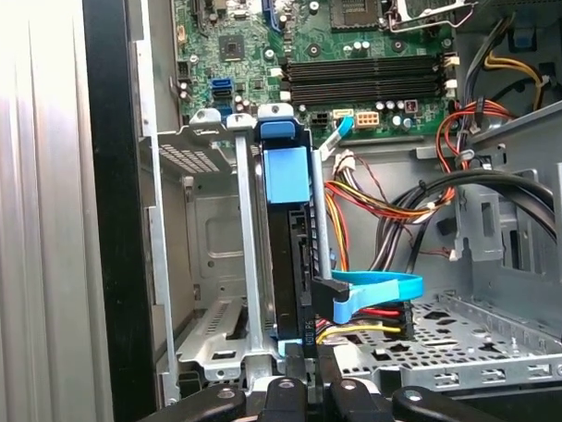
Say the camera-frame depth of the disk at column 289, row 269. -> 18.2cm
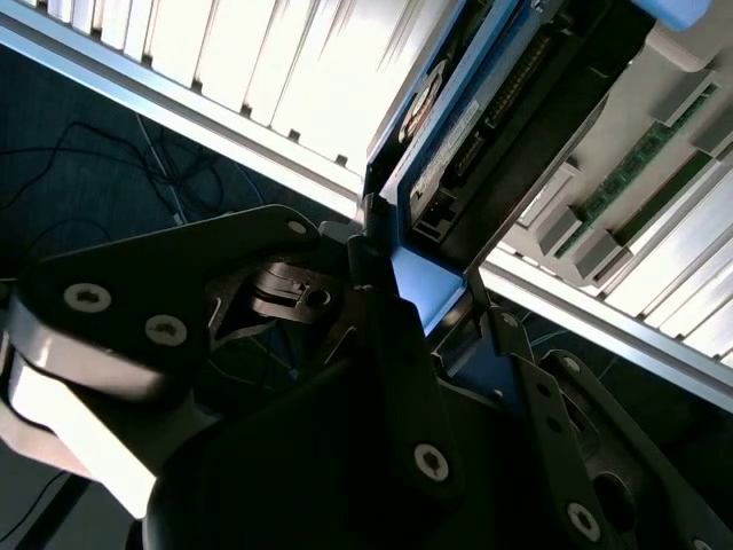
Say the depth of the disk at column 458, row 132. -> 12.5cm
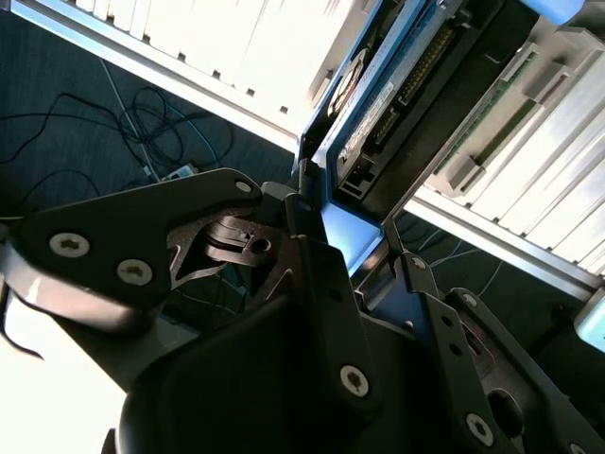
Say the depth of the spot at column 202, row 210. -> 9.4cm
